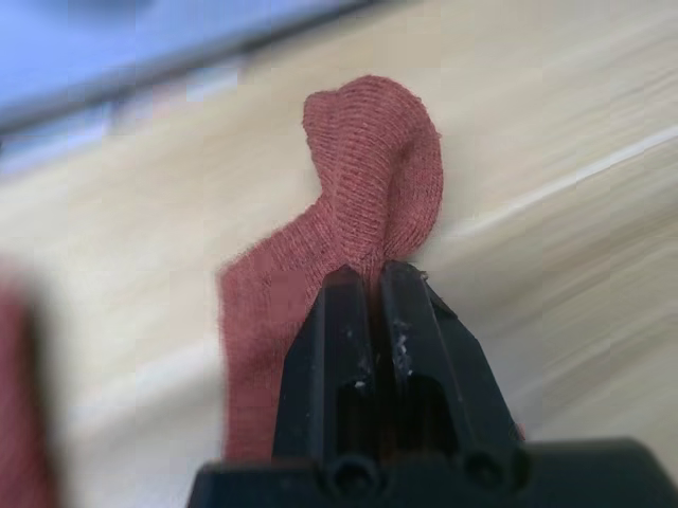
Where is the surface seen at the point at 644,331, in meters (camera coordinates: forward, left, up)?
(0.106, -0.079, -0.021)

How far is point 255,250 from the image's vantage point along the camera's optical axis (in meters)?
0.11

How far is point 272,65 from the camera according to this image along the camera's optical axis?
0.15 meters

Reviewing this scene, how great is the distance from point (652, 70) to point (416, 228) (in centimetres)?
10.1

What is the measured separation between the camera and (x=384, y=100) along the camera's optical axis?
0.10m

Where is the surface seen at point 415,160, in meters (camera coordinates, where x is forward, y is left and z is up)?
(0.104, -0.019, 0.023)

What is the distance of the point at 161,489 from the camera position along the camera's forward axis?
0.338 feet

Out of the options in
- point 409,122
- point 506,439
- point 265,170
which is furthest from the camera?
point 265,170

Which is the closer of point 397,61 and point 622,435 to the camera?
point 622,435

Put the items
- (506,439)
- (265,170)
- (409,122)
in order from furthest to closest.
(265,170), (409,122), (506,439)

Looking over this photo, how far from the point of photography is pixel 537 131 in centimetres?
12.8

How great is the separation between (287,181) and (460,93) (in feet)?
0.21

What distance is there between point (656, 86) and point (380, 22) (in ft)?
0.31

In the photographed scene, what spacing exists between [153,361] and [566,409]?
0.359 ft

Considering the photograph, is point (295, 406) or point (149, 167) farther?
point (149, 167)

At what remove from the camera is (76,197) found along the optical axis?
0.445 feet

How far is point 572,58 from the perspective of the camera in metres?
0.14

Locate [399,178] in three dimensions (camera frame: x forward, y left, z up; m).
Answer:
(0.102, -0.015, 0.018)

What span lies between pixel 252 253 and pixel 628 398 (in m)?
0.10

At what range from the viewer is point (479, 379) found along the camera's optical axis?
0.216 ft

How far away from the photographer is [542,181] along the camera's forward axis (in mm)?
122

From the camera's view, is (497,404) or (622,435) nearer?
(497,404)

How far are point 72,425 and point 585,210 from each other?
154 mm
